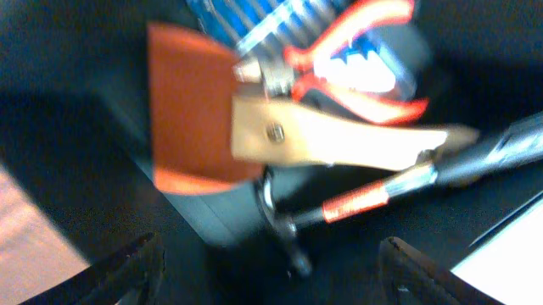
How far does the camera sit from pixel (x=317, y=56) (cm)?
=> 14.3 centimetres
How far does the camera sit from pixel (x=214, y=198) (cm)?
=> 18.2 centimetres
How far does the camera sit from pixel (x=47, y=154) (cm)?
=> 12.3 centimetres
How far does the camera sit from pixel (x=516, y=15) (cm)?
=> 11.1 centimetres
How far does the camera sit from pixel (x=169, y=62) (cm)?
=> 15.1 centimetres
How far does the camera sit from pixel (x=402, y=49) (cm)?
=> 17.2 centimetres
